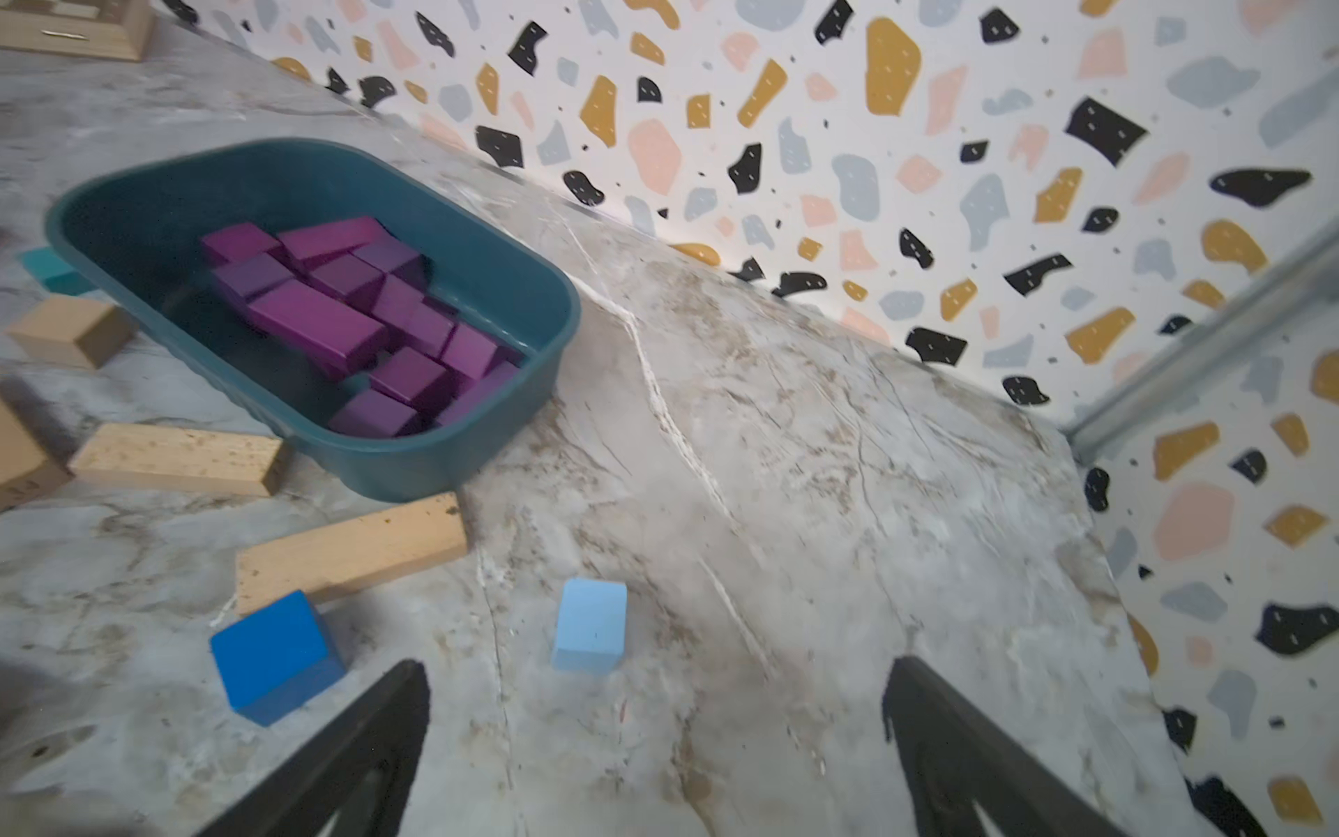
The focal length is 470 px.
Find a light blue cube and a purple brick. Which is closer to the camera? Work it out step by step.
Light blue cube: pixel (593, 612), depth ≈ 20.8 cm
Purple brick: pixel (295, 312), depth ≈ 25.0 cm
Comparison: 20.8 < 25.0
Closer to the camera: light blue cube
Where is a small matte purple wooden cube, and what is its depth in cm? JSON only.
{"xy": [374, 416], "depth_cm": 23.9}
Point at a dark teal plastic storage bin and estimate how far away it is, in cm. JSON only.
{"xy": [127, 228], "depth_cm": 25.7}
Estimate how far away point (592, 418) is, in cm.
31.4
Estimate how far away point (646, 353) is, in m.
0.37
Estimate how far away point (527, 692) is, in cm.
21.0
